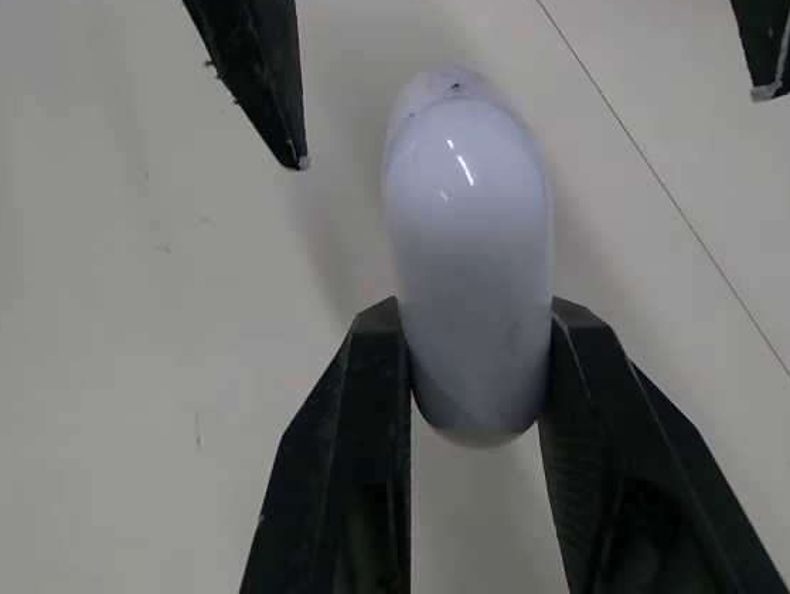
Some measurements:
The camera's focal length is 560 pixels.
1. What would the white earbud seen at [466, 183] measure tip to tip?
Options: 5.5 cm | 11.7 cm
5.5 cm
2. What distance separates the white earbud seen at [466, 183] from the camera?
Options: 3.1 cm | 6.6 cm
6.6 cm
3. Could you tell me whether the white earbud seen at [466, 183] would fit into a gap 0.9 cm wide?
Options: Yes | No
No
